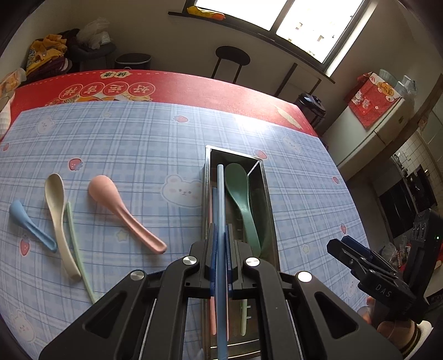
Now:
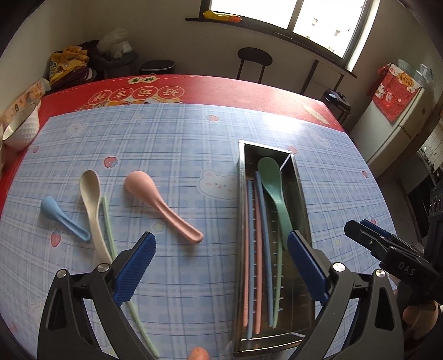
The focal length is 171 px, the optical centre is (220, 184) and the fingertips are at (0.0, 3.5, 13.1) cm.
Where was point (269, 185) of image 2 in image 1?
[235, 192]
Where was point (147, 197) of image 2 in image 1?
[110, 204]
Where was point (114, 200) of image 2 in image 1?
[78, 207]
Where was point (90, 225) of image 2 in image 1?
[55, 233]
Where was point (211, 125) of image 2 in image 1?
[180, 126]
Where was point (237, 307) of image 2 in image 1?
[204, 317]
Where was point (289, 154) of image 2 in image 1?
[258, 161]
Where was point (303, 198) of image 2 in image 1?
[270, 206]
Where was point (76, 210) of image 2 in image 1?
[42, 216]
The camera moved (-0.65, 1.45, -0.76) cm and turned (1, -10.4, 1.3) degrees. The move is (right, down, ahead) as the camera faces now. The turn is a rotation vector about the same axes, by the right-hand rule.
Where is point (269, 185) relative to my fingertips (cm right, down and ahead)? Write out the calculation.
In image 1: (235, 192)
Lens distortion: small
Without the rotation = (235, 192) rotated by (-1, 10.4, -1.3) degrees = (267, 195)
Shift in y = 195 - 185 = 10 px
Pixels from centre = 195 - 184 = 11 px
Depth = (focal length * move down - pixels from centre * move ahead) / shift = (171 * 1.45 - 11 * (-0.76)) / 10 = (247.95 - (-8.36)) / 10 = 256.31 / 10 = 25.6 cm
Right of the camera: about 7.6 cm
Down from the camera: about 0.1 cm
From the fingertips = (right, down, depth) - fingertips = (7.6, 0.1, 25.6) - (0.0, 3.5, 13.1) = (7.6, -3.4, 12.5) cm
Between the fingers? no
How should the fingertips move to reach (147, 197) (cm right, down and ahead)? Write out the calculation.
In image 1: (110, 204)
Lens distortion: too large to triangulate
Estimated depth: about 21.0 cm
Right of the camera: about -9.5 cm
Down from the camera: about 1.8 cm
From the fingertips = (right, down, depth) - fingertips = (-9.5, 1.8, 21.0) - (0.0, 3.5, 13.1) = (-9.5, -1.7, 7.9) cm
Between the fingers? no
